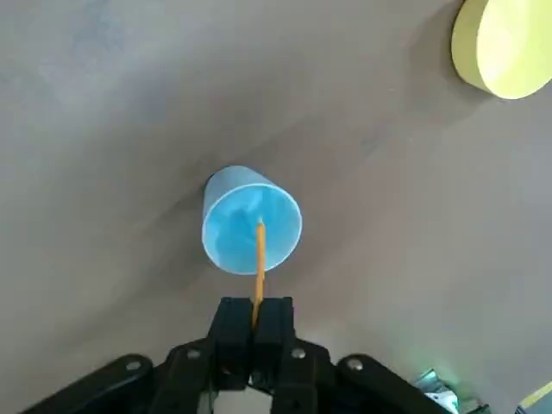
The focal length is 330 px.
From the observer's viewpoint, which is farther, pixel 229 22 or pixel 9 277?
pixel 9 277

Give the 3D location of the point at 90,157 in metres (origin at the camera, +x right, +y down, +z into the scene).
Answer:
(-0.154, -0.043, 0.270)

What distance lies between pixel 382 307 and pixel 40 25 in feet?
1.496

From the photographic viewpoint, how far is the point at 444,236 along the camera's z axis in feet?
1.415

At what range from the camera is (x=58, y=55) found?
238 mm

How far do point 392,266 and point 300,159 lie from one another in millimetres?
196

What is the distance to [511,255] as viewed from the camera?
1.608 feet

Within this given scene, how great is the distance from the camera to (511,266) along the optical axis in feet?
1.643

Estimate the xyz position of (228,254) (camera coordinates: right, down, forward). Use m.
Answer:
(-0.040, 0.036, 0.271)

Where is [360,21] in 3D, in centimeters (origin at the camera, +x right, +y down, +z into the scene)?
(7.3, -16.8, 29.3)

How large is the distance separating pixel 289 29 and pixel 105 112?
0.164 metres

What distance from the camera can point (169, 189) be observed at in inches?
11.80

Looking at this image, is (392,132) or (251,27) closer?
(251,27)

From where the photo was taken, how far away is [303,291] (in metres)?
0.395

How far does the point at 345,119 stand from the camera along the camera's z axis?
0.325 meters

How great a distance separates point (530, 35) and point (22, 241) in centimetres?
52.0

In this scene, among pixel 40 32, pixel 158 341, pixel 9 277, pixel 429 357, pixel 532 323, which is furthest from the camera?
pixel 532 323

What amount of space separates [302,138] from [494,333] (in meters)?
0.504

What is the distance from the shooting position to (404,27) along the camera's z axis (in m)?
0.308

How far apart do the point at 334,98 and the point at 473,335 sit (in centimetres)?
47.1

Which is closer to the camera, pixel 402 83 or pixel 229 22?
pixel 229 22

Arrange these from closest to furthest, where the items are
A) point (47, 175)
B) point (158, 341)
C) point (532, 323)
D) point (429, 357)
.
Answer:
1. point (47, 175)
2. point (158, 341)
3. point (429, 357)
4. point (532, 323)

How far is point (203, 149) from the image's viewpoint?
0.295 metres
